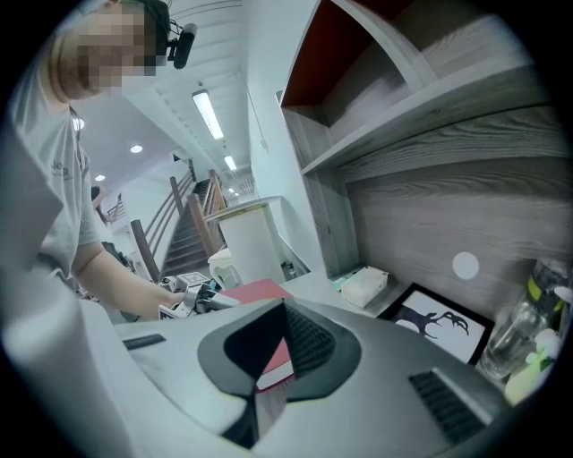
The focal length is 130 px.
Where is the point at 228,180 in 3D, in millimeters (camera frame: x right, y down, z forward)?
(-2082, -1728, 4563)

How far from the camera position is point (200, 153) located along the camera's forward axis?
2523 mm

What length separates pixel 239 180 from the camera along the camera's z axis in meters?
4.65

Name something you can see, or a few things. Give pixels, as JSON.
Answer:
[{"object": "book", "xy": [260, 290]}]

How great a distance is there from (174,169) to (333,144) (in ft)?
17.24

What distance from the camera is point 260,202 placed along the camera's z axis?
726mm

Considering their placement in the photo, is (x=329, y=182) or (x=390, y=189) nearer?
(x=390, y=189)

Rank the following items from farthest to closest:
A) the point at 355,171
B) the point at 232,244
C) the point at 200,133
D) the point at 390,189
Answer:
1. the point at 200,133
2. the point at 232,244
3. the point at 355,171
4. the point at 390,189

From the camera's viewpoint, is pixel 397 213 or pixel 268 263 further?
pixel 268 263

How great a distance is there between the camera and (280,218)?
164.9cm

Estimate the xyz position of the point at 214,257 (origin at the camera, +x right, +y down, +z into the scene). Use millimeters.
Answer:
(-636, 265, 1107)

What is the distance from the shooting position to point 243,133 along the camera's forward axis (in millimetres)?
2664

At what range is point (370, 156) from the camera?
0.792 ft

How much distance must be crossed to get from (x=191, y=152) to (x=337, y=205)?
10.852 feet

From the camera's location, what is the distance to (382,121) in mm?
97

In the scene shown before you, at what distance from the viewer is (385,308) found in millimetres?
221

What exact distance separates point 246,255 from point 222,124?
272.2cm

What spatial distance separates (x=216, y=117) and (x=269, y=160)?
127.0 centimetres
